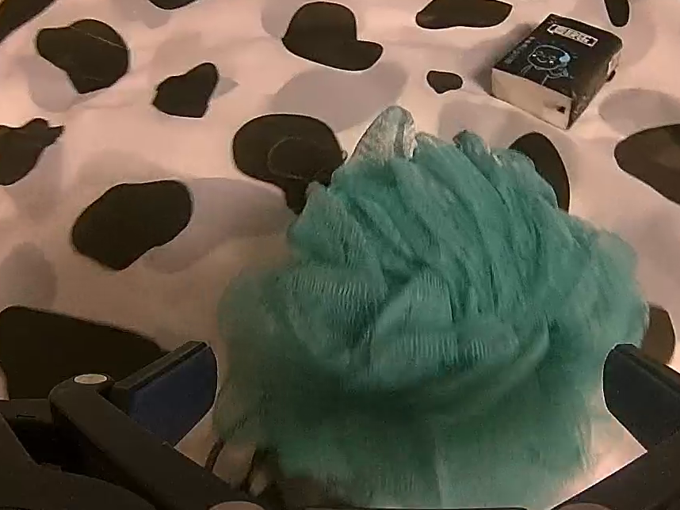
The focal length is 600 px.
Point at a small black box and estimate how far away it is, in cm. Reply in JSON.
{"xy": [555, 70], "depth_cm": 31.1}
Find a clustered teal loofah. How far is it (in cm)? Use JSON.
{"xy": [431, 335], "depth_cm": 14.7}
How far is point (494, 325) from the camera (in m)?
0.150
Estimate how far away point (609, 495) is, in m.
0.061
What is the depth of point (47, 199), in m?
0.267
